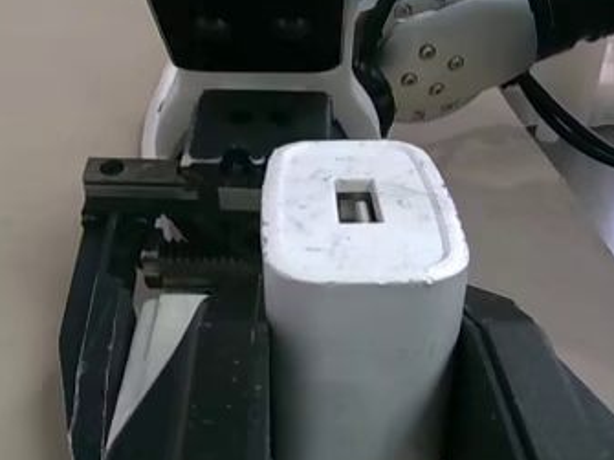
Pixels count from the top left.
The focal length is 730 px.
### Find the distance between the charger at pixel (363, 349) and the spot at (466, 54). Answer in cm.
Around 20.3 cm.

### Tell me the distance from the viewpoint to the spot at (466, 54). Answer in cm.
Around 26.0 cm.

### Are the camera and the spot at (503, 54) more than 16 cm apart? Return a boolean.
True

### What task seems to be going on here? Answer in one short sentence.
A robot gripper is holding a white block-shaped object with a small square opening in it.

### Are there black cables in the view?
Yes, at the right.

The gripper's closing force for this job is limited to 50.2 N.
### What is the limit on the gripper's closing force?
50.2 N

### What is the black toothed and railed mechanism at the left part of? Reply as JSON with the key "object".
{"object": "robot gripper"}

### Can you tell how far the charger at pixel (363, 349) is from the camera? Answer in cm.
Around 7.8 cm.

